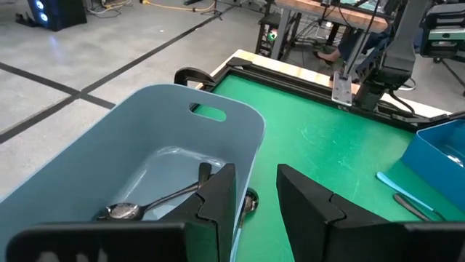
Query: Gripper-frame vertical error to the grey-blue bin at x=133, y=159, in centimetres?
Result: Down by 9.7 centimeters.
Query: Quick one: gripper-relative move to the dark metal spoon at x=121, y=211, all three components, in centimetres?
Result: Left by 15.0 centimeters; down by 13.3 centimeters; forward by 14.1 centimeters.
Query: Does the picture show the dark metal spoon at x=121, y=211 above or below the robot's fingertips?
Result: Below.
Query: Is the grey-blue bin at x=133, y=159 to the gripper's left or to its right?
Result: Left.
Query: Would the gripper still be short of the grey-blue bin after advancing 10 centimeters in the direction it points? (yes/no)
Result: Yes.
